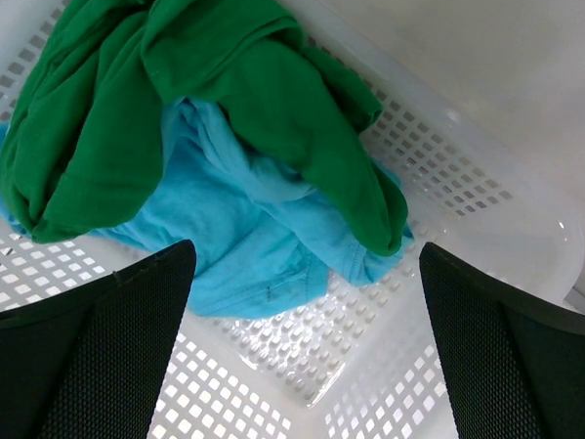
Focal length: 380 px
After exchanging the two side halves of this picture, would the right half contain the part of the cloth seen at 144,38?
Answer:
Yes.
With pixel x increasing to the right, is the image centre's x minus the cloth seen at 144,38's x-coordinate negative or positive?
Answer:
Positive.
